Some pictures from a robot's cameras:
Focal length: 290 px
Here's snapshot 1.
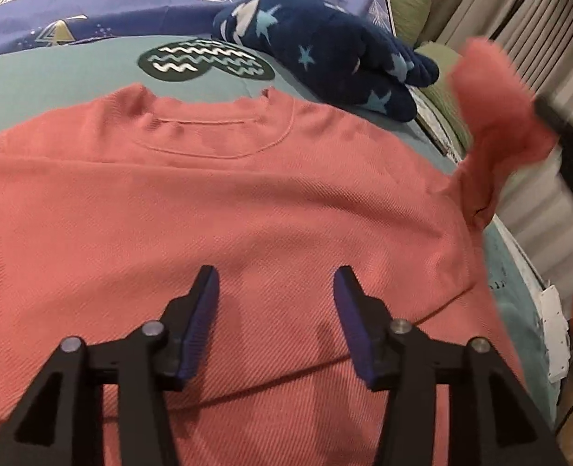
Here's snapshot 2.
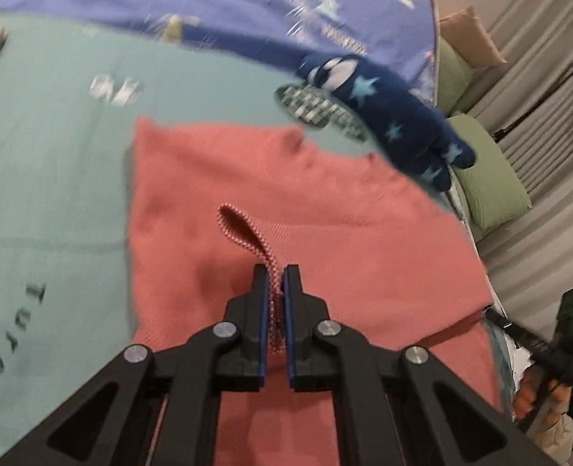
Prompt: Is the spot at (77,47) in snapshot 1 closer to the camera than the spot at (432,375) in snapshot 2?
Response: No

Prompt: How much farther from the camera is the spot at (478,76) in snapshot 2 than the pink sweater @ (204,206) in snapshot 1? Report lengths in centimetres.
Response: 94.1

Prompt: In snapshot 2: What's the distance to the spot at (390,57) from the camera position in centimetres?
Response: 75.4

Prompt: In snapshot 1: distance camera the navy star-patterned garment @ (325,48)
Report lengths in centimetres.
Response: 23.1

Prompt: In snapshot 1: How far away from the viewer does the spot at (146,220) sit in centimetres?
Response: 13.0

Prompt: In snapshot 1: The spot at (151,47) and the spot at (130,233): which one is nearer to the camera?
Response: spot at (130,233)

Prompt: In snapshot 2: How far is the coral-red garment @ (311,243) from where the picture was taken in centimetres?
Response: 18.6

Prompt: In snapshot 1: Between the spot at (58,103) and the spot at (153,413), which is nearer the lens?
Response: spot at (153,413)

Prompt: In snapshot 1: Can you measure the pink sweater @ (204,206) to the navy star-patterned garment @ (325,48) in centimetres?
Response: 19.9

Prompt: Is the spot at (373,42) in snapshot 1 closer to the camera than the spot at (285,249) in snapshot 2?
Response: No

